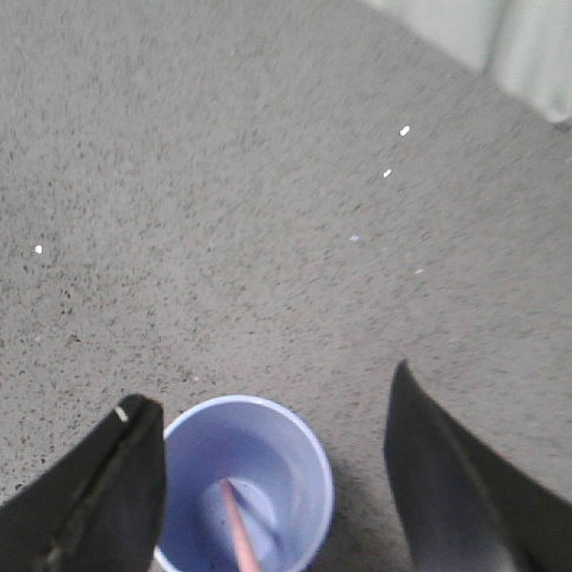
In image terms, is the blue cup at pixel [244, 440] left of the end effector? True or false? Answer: true
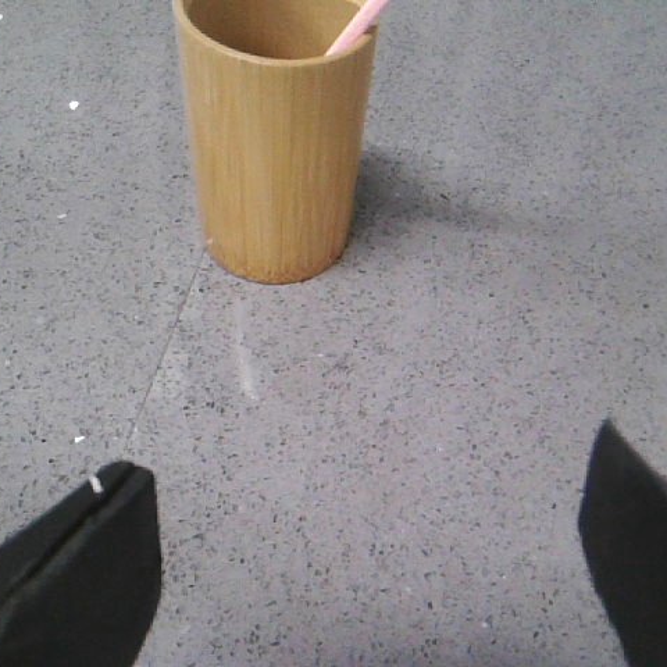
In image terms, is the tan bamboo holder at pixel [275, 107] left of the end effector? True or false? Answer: true
